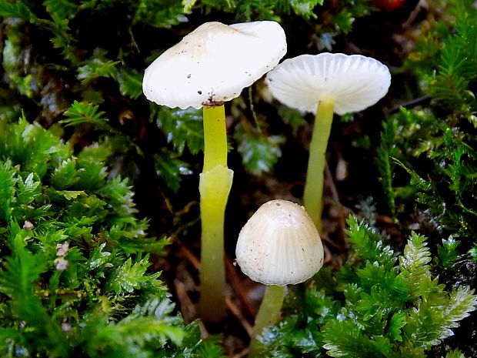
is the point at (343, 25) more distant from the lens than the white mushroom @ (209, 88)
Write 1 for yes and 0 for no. 1
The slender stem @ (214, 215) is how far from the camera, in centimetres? 10.6 cm
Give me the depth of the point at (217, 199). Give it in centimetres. 10.5 cm
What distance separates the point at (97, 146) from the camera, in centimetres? 10.9 cm
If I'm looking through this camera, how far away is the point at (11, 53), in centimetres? 10.9 cm
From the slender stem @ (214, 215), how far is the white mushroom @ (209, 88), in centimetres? 2.4 cm
